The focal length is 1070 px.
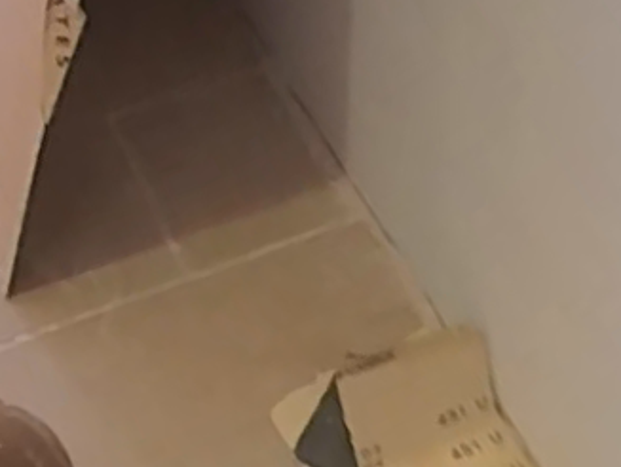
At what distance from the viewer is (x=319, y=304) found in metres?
0.842

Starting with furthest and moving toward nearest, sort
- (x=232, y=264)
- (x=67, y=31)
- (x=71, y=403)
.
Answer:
(x=232, y=264), (x=71, y=403), (x=67, y=31)

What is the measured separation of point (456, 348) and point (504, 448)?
8.1 centimetres

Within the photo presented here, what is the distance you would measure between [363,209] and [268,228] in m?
0.082

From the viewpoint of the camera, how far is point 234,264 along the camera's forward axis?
86.1 cm

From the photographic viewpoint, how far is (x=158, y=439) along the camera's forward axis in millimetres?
768

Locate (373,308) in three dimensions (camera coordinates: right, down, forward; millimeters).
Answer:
(49, 59, 838)

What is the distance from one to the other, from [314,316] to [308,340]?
23mm

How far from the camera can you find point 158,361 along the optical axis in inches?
31.69

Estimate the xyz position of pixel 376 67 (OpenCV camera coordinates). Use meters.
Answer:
(0.063, -0.157, 1.014)

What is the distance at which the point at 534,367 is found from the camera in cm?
120.0

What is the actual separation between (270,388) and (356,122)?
34.0 cm

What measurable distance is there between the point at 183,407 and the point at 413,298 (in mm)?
201

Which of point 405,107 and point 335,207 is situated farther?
point 405,107

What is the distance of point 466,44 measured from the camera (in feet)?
3.368

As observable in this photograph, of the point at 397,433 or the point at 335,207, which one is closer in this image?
the point at 397,433

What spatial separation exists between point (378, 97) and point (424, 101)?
4.7 centimetres

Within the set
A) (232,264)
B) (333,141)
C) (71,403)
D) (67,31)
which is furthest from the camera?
(333,141)

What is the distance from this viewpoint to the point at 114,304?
0.831 metres

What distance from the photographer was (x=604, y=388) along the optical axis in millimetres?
1190

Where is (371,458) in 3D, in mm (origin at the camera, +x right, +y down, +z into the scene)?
(42, 157, 744)

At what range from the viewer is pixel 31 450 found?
1.324 ft

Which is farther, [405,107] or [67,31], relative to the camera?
[405,107]
